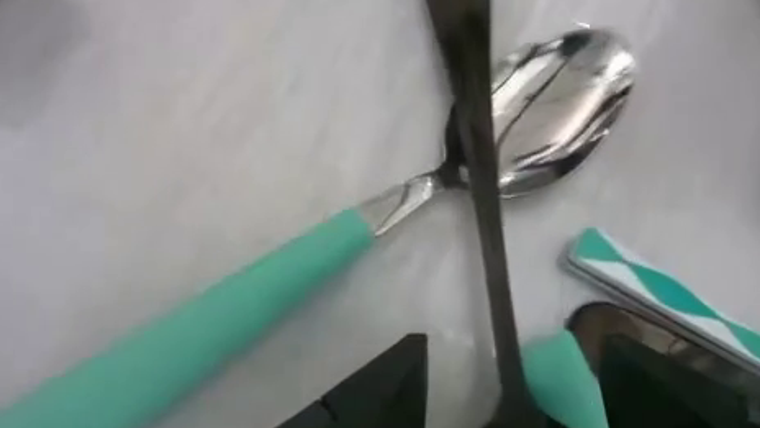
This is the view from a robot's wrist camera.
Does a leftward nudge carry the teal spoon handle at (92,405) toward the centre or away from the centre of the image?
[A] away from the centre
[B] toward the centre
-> [A]
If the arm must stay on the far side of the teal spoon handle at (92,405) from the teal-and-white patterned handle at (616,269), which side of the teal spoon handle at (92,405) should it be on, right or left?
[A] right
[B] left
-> [B]
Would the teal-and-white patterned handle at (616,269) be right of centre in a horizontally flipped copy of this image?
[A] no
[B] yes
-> [A]
